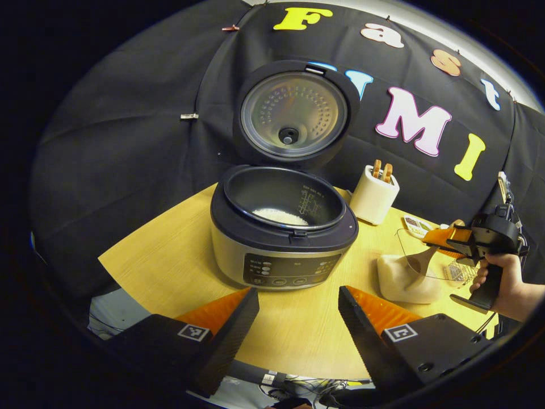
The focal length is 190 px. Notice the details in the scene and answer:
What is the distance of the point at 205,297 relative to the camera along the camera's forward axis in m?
0.249

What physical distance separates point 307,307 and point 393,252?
1.092 ft

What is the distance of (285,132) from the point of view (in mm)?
334

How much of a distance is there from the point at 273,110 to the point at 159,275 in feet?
1.334

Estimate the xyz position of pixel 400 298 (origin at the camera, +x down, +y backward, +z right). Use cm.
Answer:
(21.9, -25.0, 25.0)

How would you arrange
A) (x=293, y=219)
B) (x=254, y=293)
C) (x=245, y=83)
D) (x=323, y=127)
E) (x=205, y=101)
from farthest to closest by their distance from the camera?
(x=205, y=101)
(x=293, y=219)
(x=323, y=127)
(x=245, y=83)
(x=254, y=293)

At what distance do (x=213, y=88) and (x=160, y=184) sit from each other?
0.615m

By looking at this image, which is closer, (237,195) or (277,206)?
(237,195)

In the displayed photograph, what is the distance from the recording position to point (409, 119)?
553 millimetres

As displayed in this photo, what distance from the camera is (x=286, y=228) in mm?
213

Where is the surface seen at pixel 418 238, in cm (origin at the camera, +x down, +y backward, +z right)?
(14.4, -49.3, 52.4)

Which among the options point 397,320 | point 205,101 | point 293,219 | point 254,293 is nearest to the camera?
point 397,320

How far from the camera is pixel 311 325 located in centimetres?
22.9

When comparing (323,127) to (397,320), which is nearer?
(397,320)

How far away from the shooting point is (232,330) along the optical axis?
0.083 m

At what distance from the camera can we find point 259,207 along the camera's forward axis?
1.287ft

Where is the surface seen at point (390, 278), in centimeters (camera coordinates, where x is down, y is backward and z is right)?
(17.3, -28.1, 23.4)

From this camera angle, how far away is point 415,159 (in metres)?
0.622

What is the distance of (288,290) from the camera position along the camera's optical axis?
0.264 m

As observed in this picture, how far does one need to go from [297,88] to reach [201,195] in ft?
1.359

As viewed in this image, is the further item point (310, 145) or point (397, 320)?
point (310, 145)

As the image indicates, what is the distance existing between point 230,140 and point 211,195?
0.460m

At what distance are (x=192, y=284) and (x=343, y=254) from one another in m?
0.257
